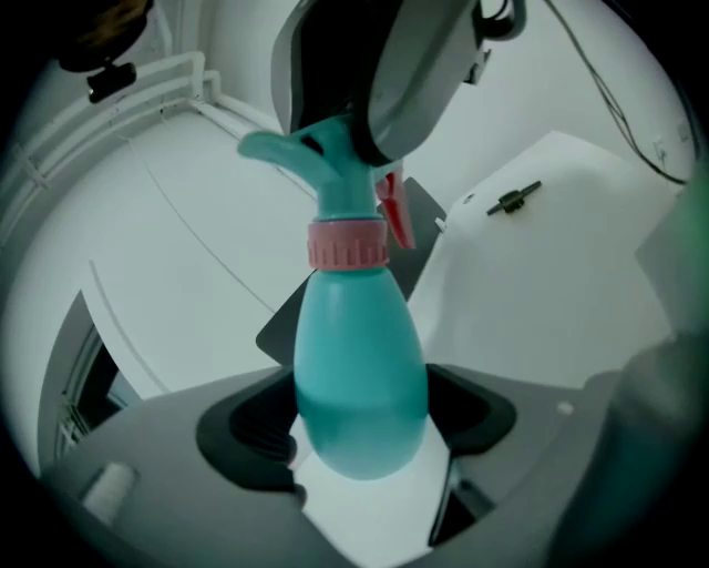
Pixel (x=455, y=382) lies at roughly 7.3 cm from the camera.
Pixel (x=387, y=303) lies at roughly 8.6 cm from the camera.
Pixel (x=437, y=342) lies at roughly 27.6 cm from the camera.
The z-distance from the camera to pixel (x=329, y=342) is 8.0 cm.
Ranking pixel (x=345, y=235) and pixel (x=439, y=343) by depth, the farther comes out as pixel (x=439, y=343).
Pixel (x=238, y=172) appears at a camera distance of 61.9 cm.
